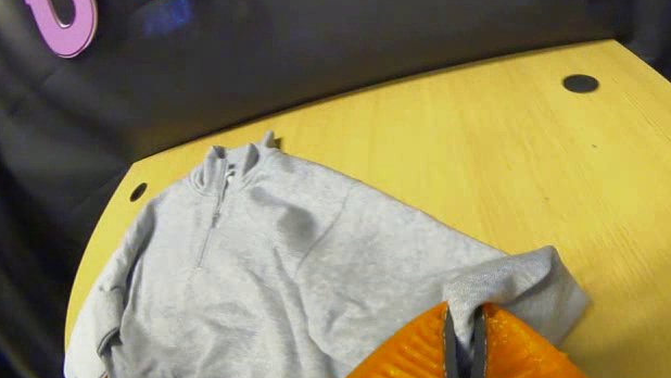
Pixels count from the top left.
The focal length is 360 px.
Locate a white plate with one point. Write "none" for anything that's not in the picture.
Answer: none
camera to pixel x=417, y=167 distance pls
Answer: Approximately 41.2 cm.
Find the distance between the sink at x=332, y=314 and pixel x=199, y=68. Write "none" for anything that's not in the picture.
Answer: none
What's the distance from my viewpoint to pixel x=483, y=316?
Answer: Close to 11.6 cm.
